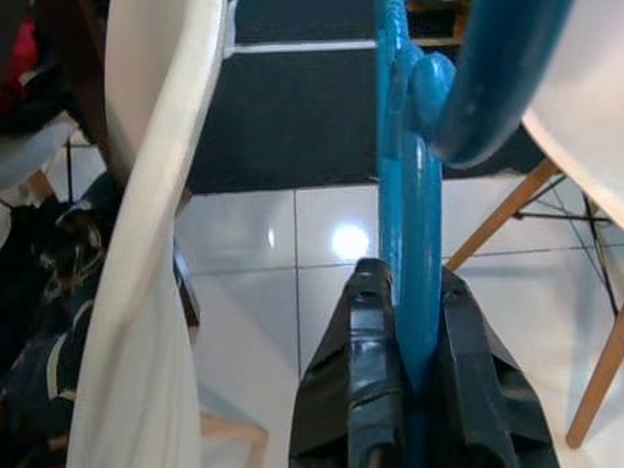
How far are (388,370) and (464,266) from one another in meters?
1.002

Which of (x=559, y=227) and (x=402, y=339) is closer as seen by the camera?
(x=402, y=339)

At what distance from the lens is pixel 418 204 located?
6.9 cm

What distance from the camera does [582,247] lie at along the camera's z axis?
40.70 inches

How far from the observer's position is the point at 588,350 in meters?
0.907

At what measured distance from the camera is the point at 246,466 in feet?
2.679

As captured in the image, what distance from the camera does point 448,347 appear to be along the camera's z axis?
0.232 feet

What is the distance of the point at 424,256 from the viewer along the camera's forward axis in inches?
2.77

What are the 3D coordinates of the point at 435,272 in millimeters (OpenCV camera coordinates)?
(16, 5, 71)

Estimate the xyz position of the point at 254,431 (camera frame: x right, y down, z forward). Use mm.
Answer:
(-86, 299, 841)

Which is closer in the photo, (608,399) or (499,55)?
(499,55)

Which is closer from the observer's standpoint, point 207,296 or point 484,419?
point 484,419

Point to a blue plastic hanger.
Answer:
[400, 178]

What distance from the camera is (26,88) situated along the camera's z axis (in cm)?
67.9

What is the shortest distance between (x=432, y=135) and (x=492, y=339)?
32 mm

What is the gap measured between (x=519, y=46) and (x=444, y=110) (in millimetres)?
10

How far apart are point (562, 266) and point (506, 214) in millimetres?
253

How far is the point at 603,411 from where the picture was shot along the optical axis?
817 mm
